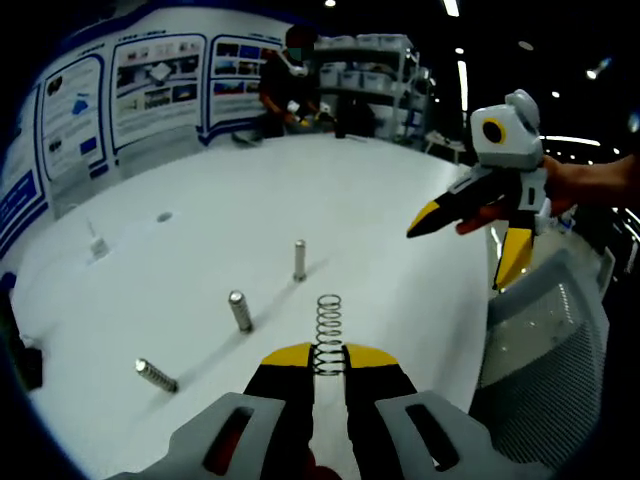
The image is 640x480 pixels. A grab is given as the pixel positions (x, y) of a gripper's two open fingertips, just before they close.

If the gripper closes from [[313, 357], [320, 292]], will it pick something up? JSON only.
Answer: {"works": true}

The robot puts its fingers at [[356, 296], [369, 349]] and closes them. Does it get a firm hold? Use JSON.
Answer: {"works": false, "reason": "misses"}

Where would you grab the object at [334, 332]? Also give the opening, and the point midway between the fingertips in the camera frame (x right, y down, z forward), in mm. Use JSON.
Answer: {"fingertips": [[318, 291], [334, 358]], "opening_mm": 87, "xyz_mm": [2, 83, 219]}

